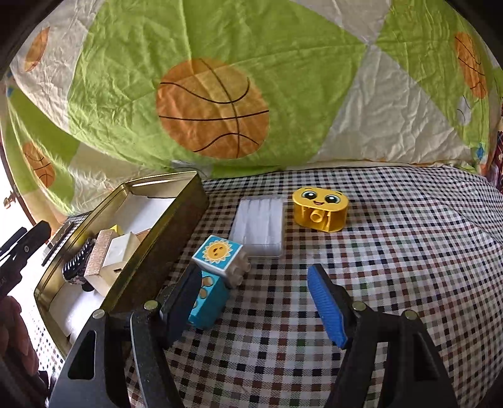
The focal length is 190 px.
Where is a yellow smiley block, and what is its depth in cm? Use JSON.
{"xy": [318, 208], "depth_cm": 18.7}
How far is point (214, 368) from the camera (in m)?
0.110
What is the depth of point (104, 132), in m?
0.236
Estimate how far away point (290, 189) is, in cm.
27.2
